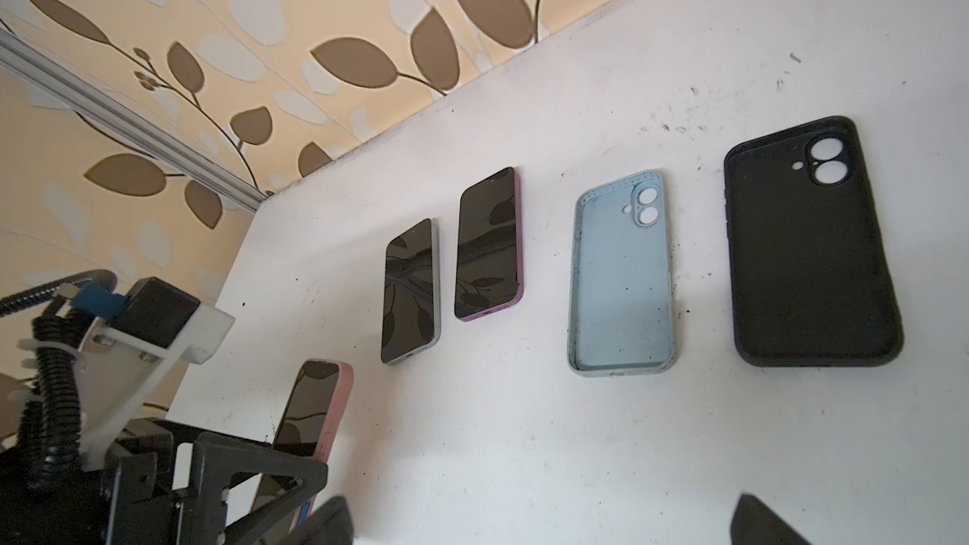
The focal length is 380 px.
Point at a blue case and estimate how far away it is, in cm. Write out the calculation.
Pixel: (620, 296)
Opposite edges: (611, 183), (623, 374)
Span in the image = √((623 − 611)² + (374 − 183)²) = 191 px
Physical span ≈ 15.2 cm
Distance from the camera = focal length × physical span / span in the image = 380 × 15.2 / 191 = 30.2 cm
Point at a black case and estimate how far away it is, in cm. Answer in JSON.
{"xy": [811, 280], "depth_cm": 21.6}
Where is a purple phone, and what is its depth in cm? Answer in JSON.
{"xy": [488, 235], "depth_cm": 36.3}
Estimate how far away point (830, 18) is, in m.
0.283
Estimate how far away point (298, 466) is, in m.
0.240
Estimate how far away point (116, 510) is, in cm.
17.1
